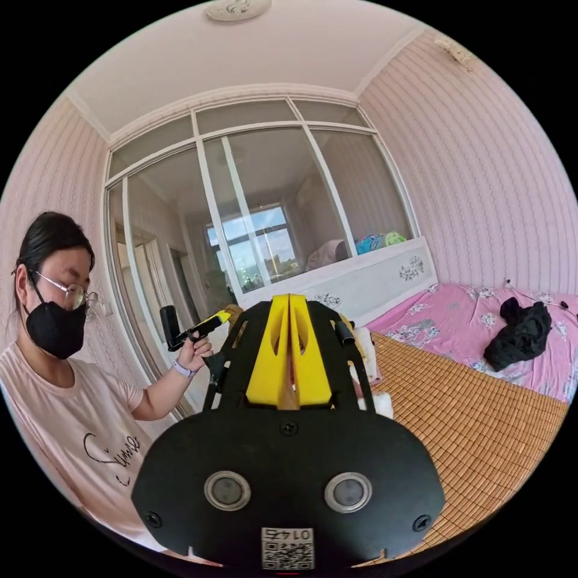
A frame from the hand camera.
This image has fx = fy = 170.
(1) So how far away from us is the surface at column 335, row 361 in this picture (centimeters)? Answer in a sentence.
Solution: The depth is 7.0cm.
(2) Range to the surface at column 360, row 272 (centimeters)? Answer in a sentence.
Solution: It's 108.5cm away.
(3) whether the surface at column 437, row 247 is farther from the viewer than the surface at column 331, row 343
(Y/N)
Solution: Y
(4) For the surface at column 382, row 389 and the surface at column 421, row 257, which is farther from the camera? Answer in a sentence.
Solution: The farther one is the surface at column 421, row 257.
(5) How far is it from the surface at column 335, row 361 over to the surface at column 360, row 272 (centimeters)? Tell me briefly.
Solution: ~113.1cm
